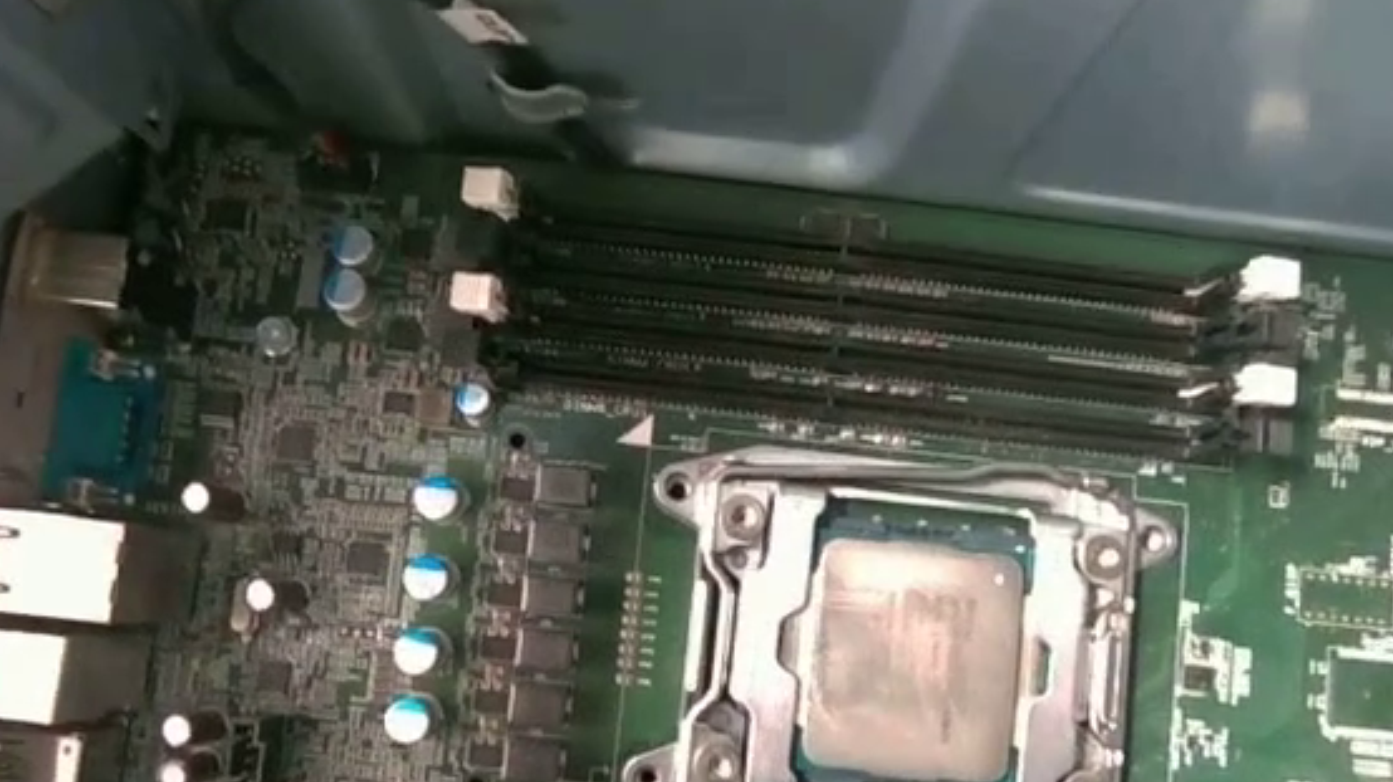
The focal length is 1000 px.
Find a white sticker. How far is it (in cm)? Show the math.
Pixel: (481, 26)
Endpoints: (449, 10), (518, 45)
Span in pixels = √((518 − 449)² + (45 − 10)²) = 77 px
Physical span ≈ 1.2 cm
Depth = focal length × physical span / span in pixels = 1000 × 1.2 / 77 = 15.6 cm
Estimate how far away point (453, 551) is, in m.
0.192
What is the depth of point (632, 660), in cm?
19.1
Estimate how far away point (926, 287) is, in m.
0.198
